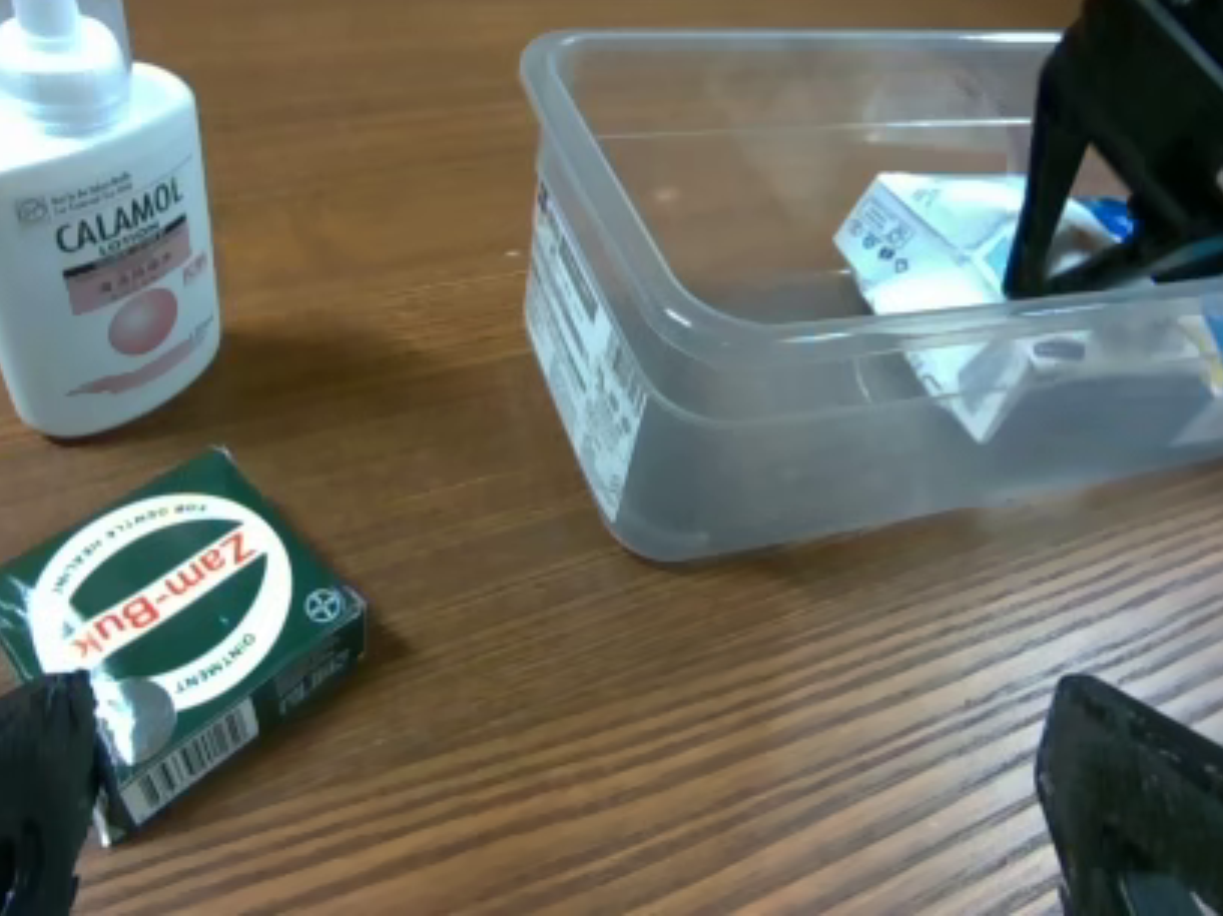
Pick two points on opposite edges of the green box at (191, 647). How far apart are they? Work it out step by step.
True size ≈ 6.3 cm
Endpoints: (113, 506), (245, 742)
Size in pixels = √((245 - 113)² + (742 - 506)²) = 270 px
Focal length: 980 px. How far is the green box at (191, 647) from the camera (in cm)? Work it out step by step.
Distance = focal length · true size / size in pixels = 980 · 6.3 / 270 = 22.9 cm
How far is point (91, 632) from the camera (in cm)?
20.7
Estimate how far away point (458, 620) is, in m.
0.252
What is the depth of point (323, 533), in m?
0.264
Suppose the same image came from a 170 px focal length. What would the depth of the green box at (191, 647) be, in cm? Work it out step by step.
Distance = focal length · true size / size in pixels = 170 · 6.3 / 270 = 4.0 cm
